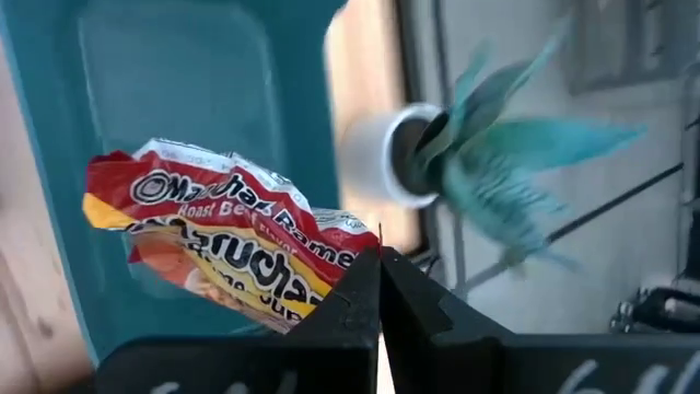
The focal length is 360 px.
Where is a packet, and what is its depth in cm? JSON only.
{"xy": [232, 236], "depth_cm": 12.0}
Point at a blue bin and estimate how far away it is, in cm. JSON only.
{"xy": [195, 71], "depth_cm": 29.1}
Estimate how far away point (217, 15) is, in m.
0.295
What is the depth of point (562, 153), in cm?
29.4
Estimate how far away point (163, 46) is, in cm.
27.7
